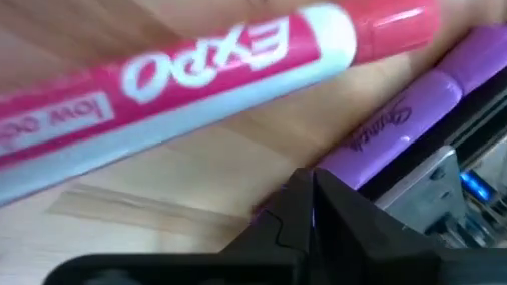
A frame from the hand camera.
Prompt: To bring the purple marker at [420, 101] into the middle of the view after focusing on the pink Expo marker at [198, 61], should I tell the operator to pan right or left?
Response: Right.

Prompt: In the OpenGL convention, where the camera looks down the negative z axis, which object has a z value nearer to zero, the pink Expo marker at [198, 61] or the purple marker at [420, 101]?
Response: The pink Expo marker.

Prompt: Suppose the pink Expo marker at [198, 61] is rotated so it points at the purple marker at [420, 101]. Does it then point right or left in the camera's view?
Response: Right.

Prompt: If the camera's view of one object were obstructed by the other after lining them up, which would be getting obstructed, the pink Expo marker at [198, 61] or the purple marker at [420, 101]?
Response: The purple marker.

